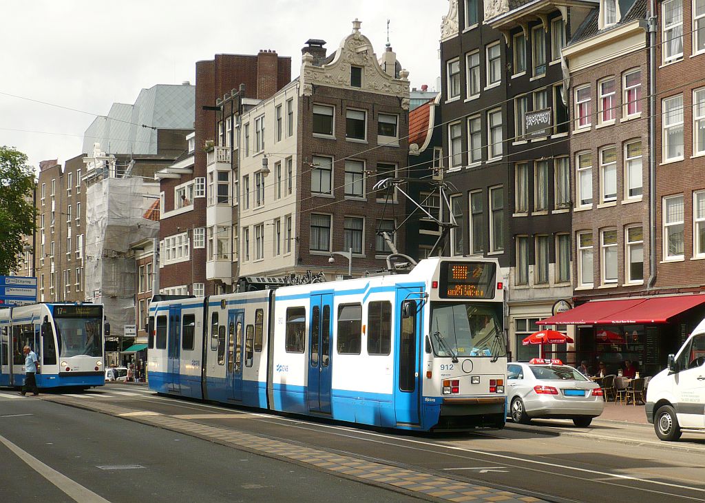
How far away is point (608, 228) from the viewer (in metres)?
36.0

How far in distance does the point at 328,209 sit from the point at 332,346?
3026 centimetres

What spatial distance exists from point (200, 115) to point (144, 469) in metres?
50.5

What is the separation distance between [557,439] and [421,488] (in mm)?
8397

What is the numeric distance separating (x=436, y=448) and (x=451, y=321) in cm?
299

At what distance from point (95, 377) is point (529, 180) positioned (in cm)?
1750

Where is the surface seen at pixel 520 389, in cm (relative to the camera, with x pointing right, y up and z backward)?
(367, -302, -2294)

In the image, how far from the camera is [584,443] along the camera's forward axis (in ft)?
59.4

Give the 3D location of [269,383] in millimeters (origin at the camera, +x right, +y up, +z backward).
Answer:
(-1875, -2979, -23672)

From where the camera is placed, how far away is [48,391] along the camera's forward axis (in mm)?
38406

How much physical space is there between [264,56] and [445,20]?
1533cm

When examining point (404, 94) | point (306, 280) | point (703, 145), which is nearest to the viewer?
point (306, 280)

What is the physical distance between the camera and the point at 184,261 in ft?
208

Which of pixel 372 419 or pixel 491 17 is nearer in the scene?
pixel 372 419

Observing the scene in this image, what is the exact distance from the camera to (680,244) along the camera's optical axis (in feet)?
108

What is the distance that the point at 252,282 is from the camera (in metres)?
26.1

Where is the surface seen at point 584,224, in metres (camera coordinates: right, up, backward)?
(8.19, 0.96, -37.03)

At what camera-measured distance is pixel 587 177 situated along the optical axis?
37219mm

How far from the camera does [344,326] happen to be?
802 inches

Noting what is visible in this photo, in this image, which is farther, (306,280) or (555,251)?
(555,251)

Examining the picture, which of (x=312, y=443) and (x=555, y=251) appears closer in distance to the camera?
(x=312, y=443)

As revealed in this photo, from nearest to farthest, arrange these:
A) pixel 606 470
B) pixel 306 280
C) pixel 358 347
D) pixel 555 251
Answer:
pixel 606 470
pixel 358 347
pixel 306 280
pixel 555 251

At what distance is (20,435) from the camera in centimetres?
1797
